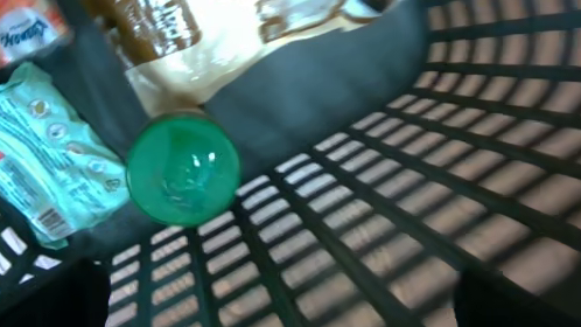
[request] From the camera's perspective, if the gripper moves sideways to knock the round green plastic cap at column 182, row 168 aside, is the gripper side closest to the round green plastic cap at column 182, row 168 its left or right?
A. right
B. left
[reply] B
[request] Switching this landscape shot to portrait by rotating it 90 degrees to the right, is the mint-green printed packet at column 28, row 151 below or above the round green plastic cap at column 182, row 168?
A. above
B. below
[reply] A
